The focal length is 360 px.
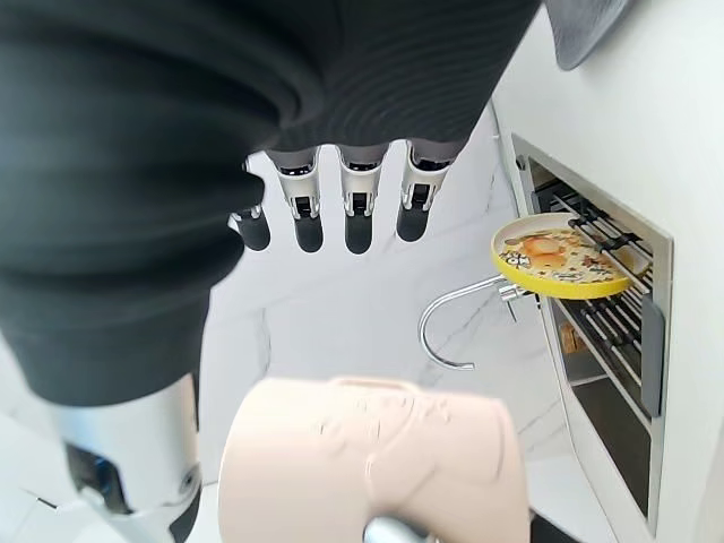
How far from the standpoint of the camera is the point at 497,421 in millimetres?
99

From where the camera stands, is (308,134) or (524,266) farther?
(524,266)

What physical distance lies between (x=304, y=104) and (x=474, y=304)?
2.631 feet

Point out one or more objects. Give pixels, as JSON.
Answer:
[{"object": "yellow plate", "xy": [556, 255]}, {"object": "cup", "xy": [380, 465]}]

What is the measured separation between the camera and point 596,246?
43.4 cm

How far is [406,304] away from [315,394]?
0.698 meters

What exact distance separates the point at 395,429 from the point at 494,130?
0.700m

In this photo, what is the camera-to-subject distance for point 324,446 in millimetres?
95

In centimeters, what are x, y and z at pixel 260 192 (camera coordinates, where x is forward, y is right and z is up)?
(6.8, -1.6, 1.8)

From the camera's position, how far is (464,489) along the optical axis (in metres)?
0.089

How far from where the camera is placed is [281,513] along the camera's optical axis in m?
0.091

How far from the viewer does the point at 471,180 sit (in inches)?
27.13

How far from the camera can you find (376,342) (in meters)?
0.820

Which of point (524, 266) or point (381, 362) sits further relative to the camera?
point (381, 362)

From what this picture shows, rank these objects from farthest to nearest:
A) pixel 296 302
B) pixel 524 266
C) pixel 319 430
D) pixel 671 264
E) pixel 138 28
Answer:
pixel 296 302 > pixel 524 266 > pixel 671 264 > pixel 319 430 > pixel 138 28

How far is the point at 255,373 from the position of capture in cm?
82.6

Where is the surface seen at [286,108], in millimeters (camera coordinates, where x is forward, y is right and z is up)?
(60, -10, 31)

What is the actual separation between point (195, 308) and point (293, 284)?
0.685m
